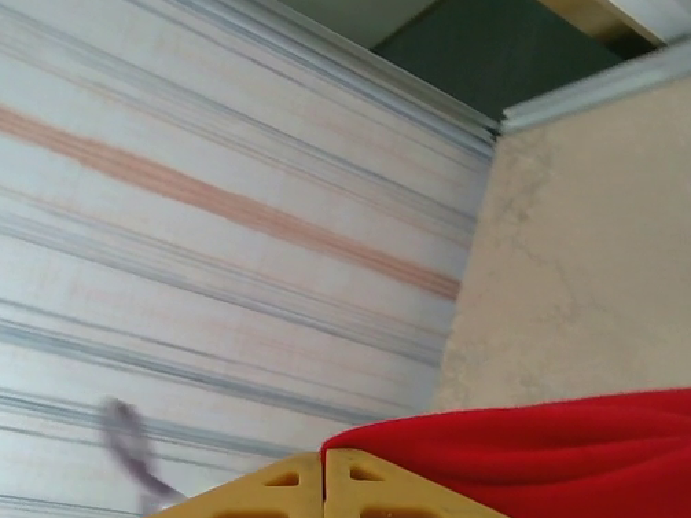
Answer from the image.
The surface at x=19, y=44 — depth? 59.9 cm
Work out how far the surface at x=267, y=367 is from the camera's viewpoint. 72.2 cm
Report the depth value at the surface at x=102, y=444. 63.1 cm
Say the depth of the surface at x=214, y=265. 69.5 cm
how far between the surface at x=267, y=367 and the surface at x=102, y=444 22.2 cm
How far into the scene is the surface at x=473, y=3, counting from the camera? 269.7 cm
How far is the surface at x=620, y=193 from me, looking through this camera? 59.0 cm
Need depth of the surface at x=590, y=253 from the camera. 59.9 cm
